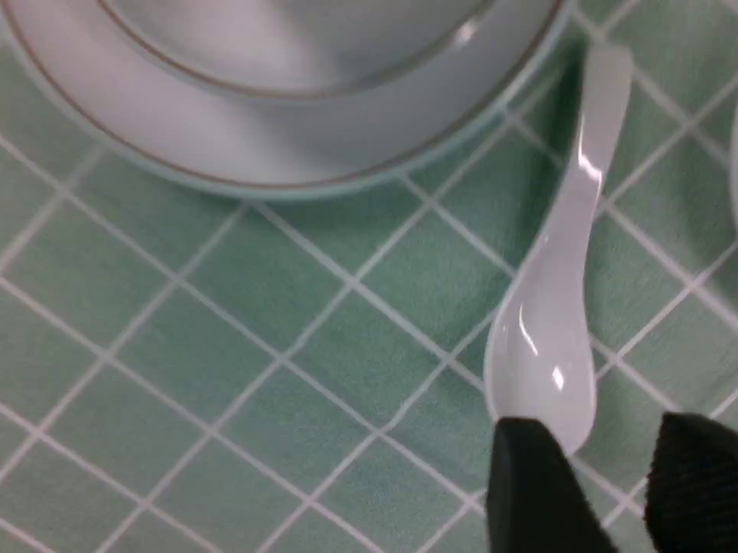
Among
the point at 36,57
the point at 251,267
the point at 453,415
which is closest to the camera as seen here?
the point at 36,57

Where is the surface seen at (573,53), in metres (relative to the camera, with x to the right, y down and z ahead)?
(0.066, -0.073, 0.232)

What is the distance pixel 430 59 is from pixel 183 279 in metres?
0.108

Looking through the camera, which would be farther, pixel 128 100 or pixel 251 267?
pixel 251 267

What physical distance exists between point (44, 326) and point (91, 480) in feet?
0.199

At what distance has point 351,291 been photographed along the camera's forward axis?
243 mm

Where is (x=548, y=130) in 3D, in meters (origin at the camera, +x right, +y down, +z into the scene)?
(0.060, -0.049, 0.237)

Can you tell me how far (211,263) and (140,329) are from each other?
34mm

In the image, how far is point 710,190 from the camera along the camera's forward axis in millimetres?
248

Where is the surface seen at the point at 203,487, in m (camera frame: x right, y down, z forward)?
(-0.062, 0.079, 0.257)

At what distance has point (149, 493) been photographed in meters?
0.256

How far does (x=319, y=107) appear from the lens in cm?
21.4

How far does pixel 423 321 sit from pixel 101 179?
0.119m

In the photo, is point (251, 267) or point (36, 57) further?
point (251, 267)

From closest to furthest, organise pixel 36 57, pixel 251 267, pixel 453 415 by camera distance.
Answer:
pixel 36 57
pixel 251 267
pixel 453 415

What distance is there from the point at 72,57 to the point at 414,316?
0.137 meters

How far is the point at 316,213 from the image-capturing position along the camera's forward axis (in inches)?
9.28

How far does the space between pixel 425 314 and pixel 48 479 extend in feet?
0.492

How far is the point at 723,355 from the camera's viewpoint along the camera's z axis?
0.263 metres

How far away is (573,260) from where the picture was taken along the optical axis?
0.776 ft

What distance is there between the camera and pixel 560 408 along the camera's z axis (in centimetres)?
24.2

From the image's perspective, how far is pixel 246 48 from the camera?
0.212 meters

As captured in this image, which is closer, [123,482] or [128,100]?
[128,100]
